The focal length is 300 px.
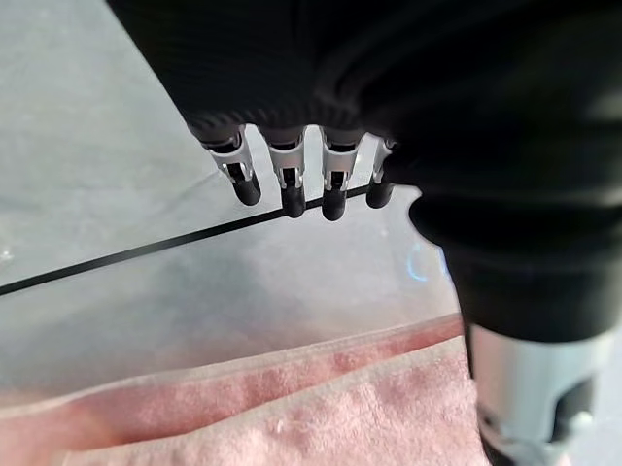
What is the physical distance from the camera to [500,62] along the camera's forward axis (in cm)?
4.1

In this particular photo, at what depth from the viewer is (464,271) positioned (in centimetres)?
6.6

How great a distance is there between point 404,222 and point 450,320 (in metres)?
0.077

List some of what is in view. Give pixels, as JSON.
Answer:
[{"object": "towel", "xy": [293, 409]}]

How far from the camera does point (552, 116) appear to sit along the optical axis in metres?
0.044

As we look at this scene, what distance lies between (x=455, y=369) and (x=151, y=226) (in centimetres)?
21.4

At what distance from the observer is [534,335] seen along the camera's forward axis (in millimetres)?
61

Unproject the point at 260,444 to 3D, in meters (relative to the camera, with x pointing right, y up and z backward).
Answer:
(-0.031, -0.105, -0.166)

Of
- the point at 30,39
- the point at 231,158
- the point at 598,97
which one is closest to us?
the point at 598,97

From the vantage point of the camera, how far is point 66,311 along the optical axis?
0.678 ft

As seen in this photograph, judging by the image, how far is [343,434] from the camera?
176mm

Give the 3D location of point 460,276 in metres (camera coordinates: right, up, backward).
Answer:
(0.032, -0.006, -0.068)

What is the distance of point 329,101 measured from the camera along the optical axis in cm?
6.5

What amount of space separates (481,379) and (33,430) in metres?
0.242

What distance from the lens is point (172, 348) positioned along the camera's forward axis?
8.57 inches

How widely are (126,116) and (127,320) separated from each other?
0.447ft

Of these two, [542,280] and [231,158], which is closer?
[542,280]
